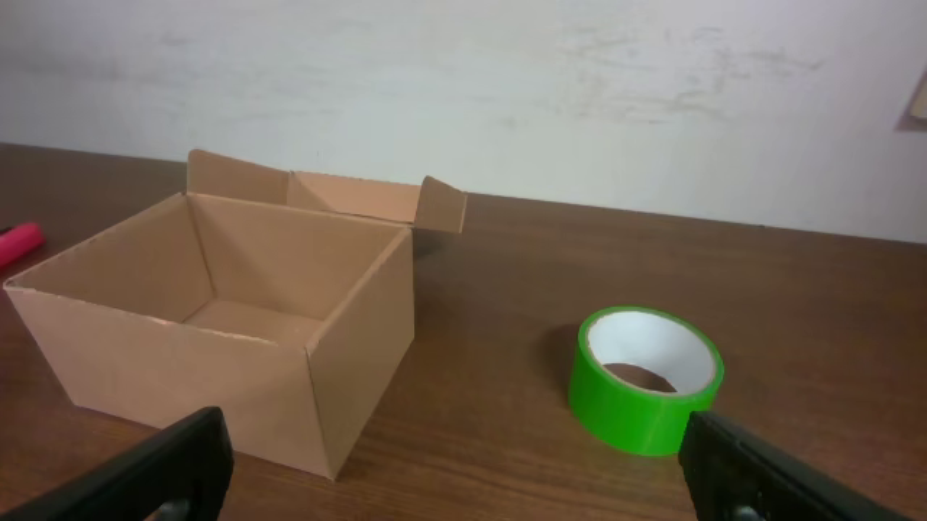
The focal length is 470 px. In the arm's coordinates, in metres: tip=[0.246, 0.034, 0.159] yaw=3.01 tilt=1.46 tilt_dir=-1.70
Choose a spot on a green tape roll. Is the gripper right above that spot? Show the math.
Green tape roll: pixel (635, 417)
Going straight down, the gripper lands: below the picture
Error right in the picture ≈ 0.106 m
Error up in the picture ≈ 0.127 m
Picture right, in the arm's axes = (cos(yaw), sin(yaw)) = (cos(3.01), sin(3.01)) = (-0.991, 0.131)
Picture up, in the arm's axes = (-sin(yaw), cos(yaw)) = (-0.131, -0.991)
Move = error right × picture right + error up × picture up = 0.106 × (-0.991, 0.131) + 0.127 × (-0.131, -0.991) = (-0.122, -0.112) m
Goal = tip + move = (0.246, 0.034) + (-0.122, -0.112) = (0.124, -0.078) m
Length of the move = √((-0.122)² + (-0.112)²) = 0.166 m
Lined up (within 0.02 m)? 0.166 ≥ 0.02, so no
